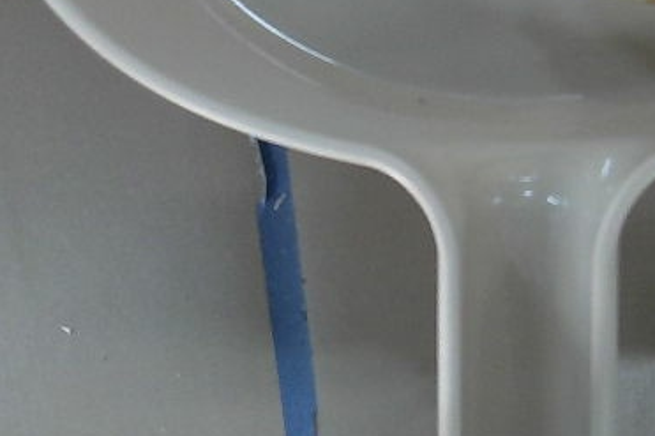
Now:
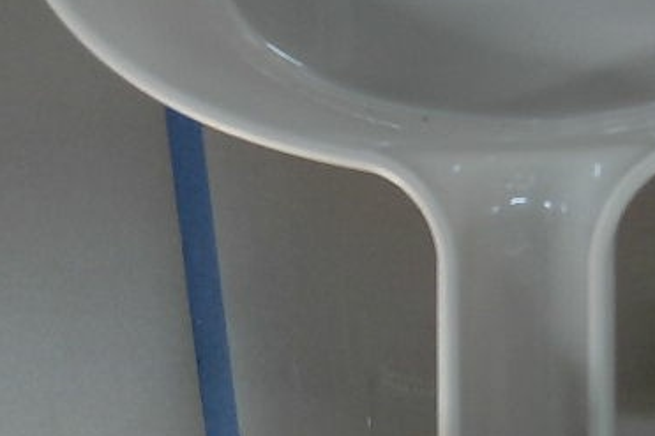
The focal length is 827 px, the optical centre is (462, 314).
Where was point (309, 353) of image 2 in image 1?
out of view
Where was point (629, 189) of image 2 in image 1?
moved
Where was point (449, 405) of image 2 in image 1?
moved
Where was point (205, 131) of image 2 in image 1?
out of view
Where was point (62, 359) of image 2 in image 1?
out of view
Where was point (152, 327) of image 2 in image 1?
out of view
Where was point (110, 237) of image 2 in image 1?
out of view
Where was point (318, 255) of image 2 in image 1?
out of view
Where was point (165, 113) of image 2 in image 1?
out of view
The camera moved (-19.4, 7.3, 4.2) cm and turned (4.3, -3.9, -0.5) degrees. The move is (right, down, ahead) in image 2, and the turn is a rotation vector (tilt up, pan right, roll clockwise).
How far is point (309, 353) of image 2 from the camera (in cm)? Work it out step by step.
In image 1: out of view, so can't triangulate
Estimated depth ≈ 21.9 cm
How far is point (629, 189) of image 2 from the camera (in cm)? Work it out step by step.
In image 1: it moved, so can't triangulate
Estimated depth ≈ 14.1 cm
